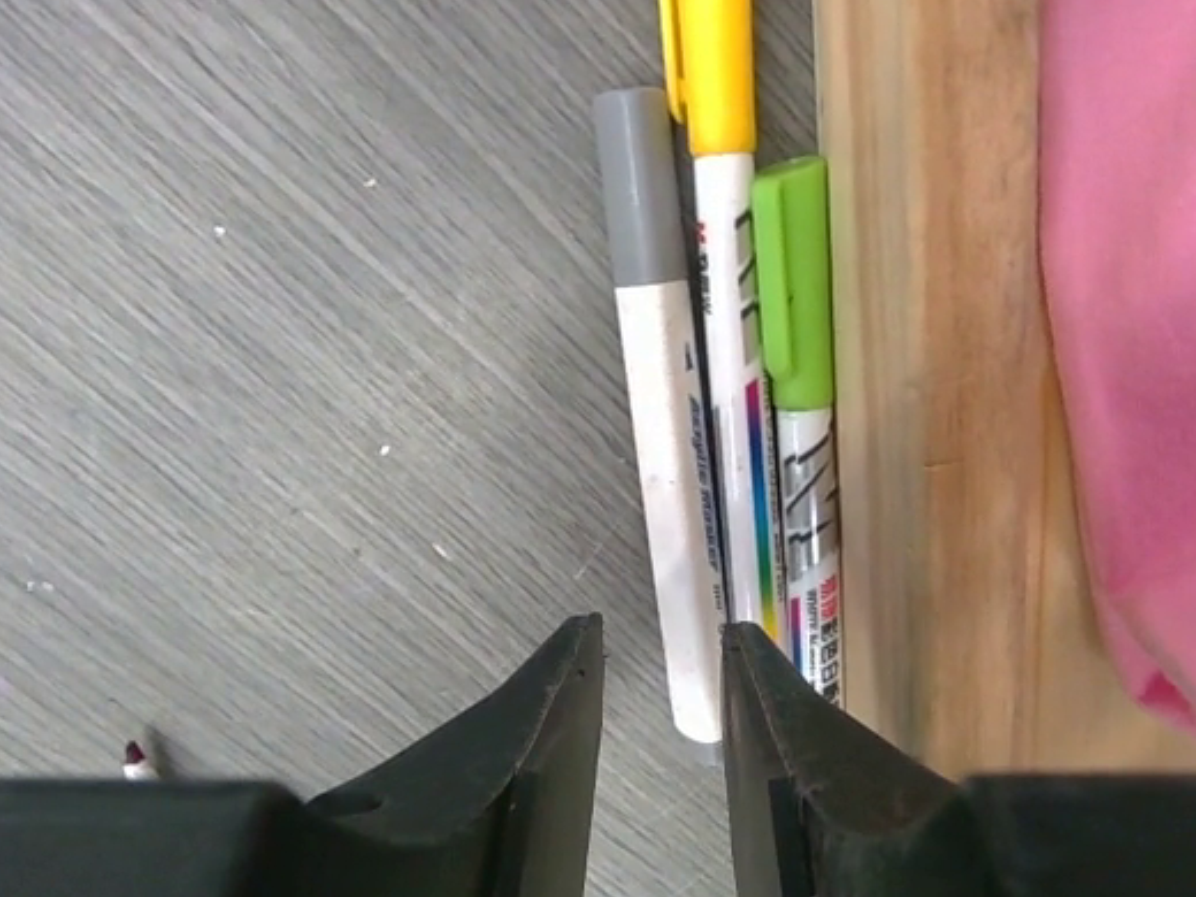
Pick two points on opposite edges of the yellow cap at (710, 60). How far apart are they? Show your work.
Actual size ≈ 1.4 cm
Endpoints: (665, 62), (750, 60)
Apparent size = sqrt((750 - 665)^2 + (62 - 60)^2) = 85 px
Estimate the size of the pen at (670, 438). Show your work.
Actual size ≈ 11.5 cm
Endpoints: (628, 90), (707, 740)
Apparent size = sqrt((707 - 628)^2 + (740 - 90)^2) = 655 px
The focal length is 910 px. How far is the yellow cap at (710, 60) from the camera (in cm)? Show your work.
Depth = focal length * actual size / apparent size = 910 * 1.4 / 85 = 15.0 cm
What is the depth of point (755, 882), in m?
0.09
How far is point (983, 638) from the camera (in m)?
0.13
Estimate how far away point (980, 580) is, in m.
0.12
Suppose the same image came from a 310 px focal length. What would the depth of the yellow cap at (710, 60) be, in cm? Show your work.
Depth = focal length * actual size / apparent size = 310 * 1.4 / 85 = 5.1 cm
